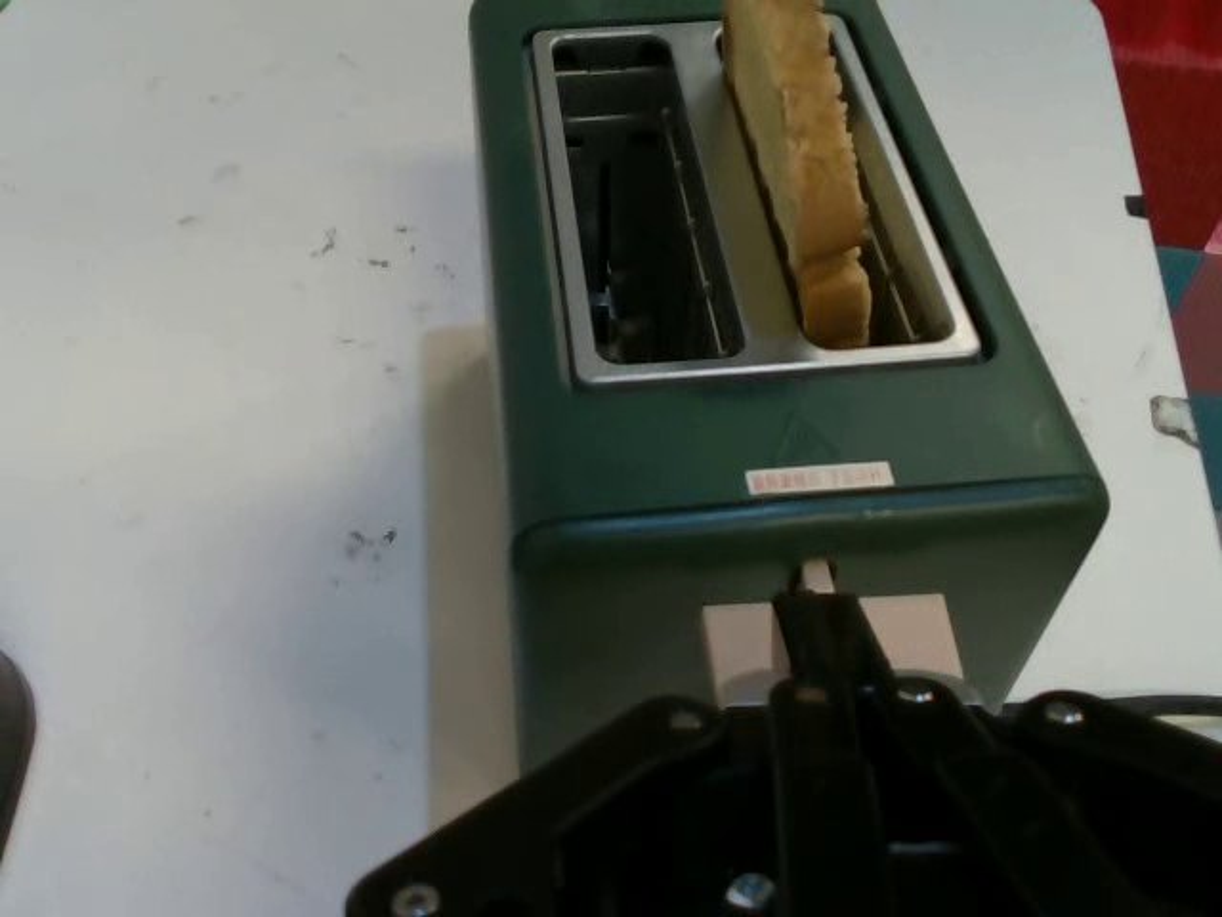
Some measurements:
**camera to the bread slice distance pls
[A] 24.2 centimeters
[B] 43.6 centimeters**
[A] 24.2 centimeters

